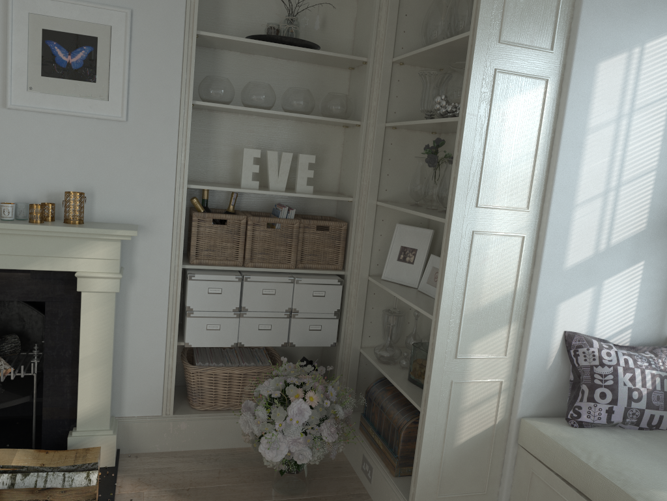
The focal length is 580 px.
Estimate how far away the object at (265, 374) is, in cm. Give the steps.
Opposite edges: (258, 347), (254, 389)
Actual span ≈ 24.1 cm
Apparent span = √((258 − 254)² + (389 − 347)²) = 42 px
Depth = focal length × actual span / apparent span = 580 × 24.1 / 42 = 332.8 cm
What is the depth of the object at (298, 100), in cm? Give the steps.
Opposite edges: (281, 100), (314, 100)
Actual span ≈ 18.0 cm
Apparent span = 314 − 281 = 33 px
Depth = focal length × actual span / apparent span = 580 × 18.0 / 33 = 316.4 cm
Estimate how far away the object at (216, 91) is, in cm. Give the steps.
Opposite edges: (198, 89), (234, 89)
Actual span ≈ 18.7 cm
Apparent span = 234 − 198 = 36 px
Depth = focal length × actual span / apparent span = 580 × 18.7 / 36 = 301.3 cm
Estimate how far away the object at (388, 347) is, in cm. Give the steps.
Opposite edges: (387, 324), (387, 364)
Actual span ≈ 20.7 cm
Apparent span = 364 − 324 = 40 px
Depth = focal length × actual span / apparent span = 580 × 20.7 / 40 = 300.1 cm
